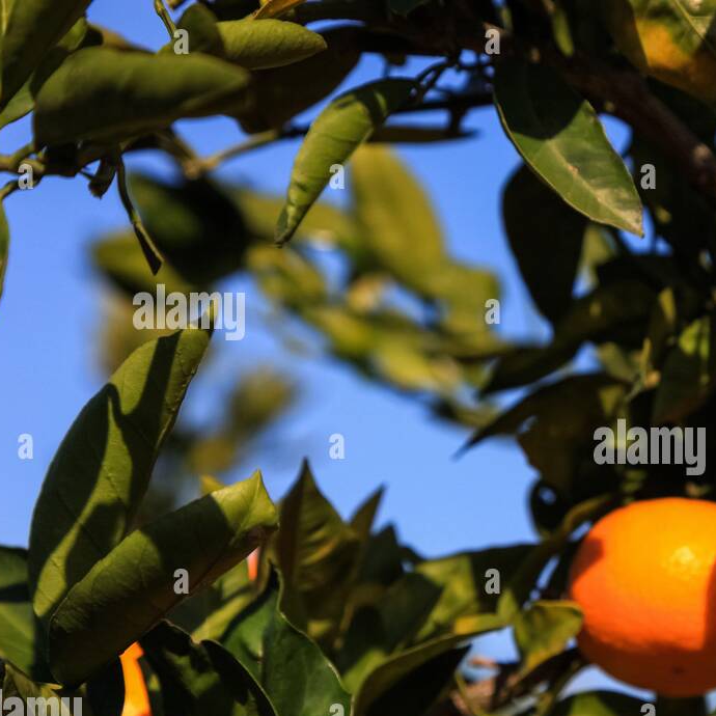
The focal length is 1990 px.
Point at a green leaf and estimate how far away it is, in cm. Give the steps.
Pixel: (108, 466)
Opposite edges: (32, 606), (181, 331)
Apparent size = sqrt((181 - 32)^2 + (606 - 331)^2) = 313 px
Actual size: about 9.8 cm
Depth = focal length * actual size / apparent size = 1990 * 9.8 / 313 = 62.3 cm
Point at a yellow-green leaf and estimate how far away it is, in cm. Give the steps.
Pixel: (132, 93)
Opposite edges: (37, 107), (250, 77)
Apparent size = sqrt((250 - 37)^2 + (107 - 77)^2) = 215 px
Actual size: about 5.8 cm
Depth = focal length * actual size / apparent size = 1990 * 5.8 / 215 = 53.7 cm
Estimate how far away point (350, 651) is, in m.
0.738
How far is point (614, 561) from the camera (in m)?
0.728
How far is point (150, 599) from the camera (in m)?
0.595
